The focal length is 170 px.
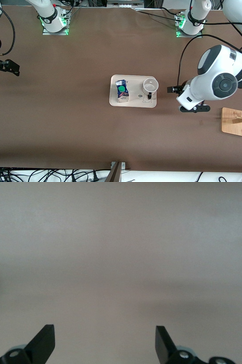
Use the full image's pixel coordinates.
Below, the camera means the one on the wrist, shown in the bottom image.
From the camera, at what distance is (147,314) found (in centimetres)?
57.2

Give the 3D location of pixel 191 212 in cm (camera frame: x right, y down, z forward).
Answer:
(22.0, -18.8, 52.6)

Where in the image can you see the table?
(103, 333)

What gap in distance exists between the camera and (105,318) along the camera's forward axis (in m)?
0.57

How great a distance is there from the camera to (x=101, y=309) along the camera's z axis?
0.56 meters

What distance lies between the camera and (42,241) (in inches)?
20.51

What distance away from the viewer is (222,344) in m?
0.60

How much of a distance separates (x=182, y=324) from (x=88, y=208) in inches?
19.00

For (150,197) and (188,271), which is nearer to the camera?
(150,197)

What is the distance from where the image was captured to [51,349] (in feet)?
0.47

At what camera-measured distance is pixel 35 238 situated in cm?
51.9

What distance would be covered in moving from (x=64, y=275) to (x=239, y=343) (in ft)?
2.08

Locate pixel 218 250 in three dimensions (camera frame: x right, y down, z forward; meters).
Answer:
(0.312, -0.073, 0.548)

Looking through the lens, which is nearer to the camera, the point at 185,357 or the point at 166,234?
the point at 185,357

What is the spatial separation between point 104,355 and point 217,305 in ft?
1.35

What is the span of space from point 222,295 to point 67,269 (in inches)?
20.16

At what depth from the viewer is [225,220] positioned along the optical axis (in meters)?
0.53
